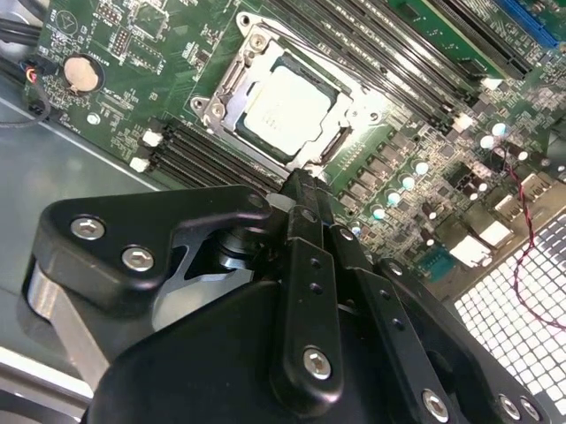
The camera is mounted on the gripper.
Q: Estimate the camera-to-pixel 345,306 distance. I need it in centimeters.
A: Approximately 9.3 cm.
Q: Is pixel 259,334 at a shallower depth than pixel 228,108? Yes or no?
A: Yes
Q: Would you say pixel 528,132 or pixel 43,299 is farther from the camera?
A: Farther: pixel 528,132
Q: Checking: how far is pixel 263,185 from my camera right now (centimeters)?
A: 24.1 cm.
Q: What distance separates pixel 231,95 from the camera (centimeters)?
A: Looks like 21.0 cm.
